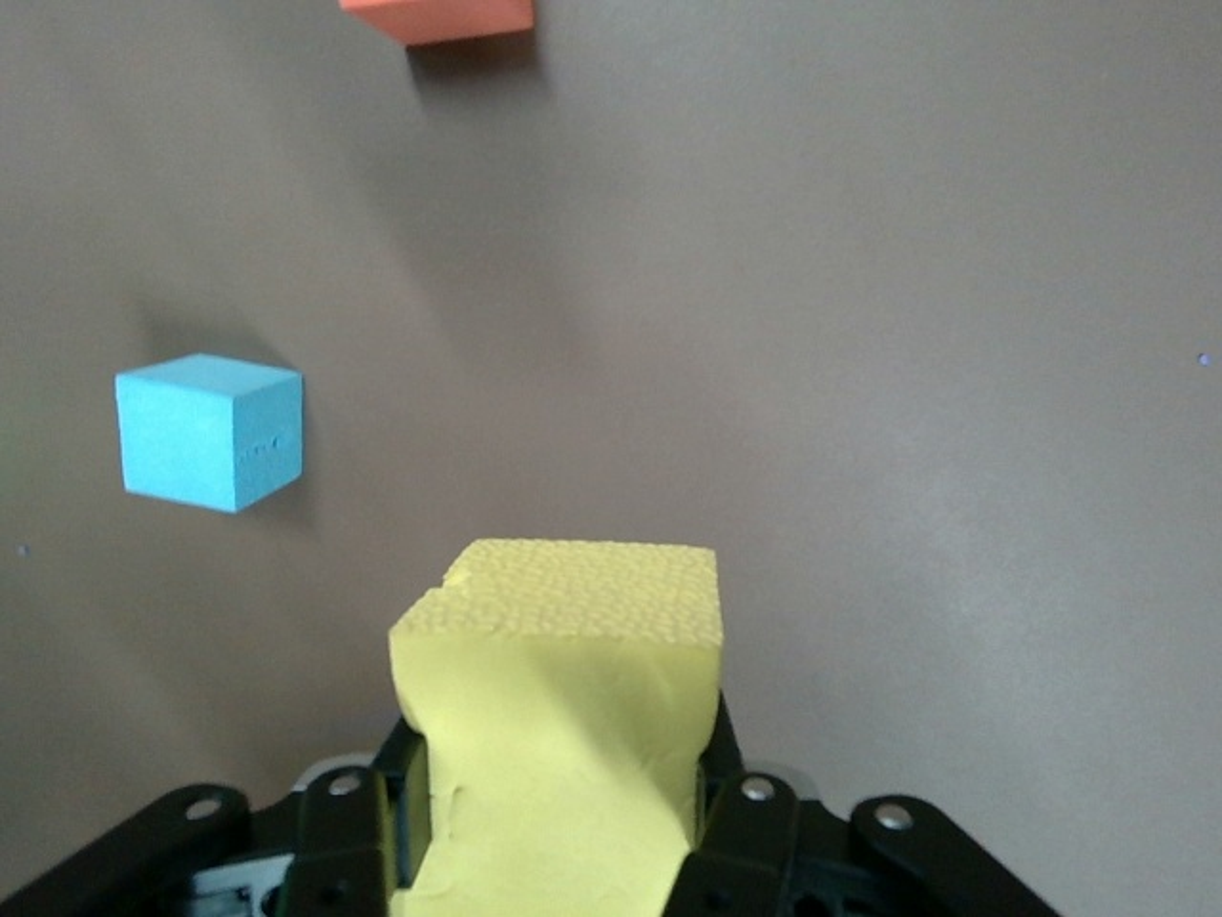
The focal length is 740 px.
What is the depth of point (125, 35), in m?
0.355
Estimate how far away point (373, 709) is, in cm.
45.6
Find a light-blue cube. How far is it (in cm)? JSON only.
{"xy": [210, 425], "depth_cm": 34.4}
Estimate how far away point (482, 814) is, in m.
0.131
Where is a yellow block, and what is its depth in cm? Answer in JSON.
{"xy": [558, 673], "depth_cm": 12.6}
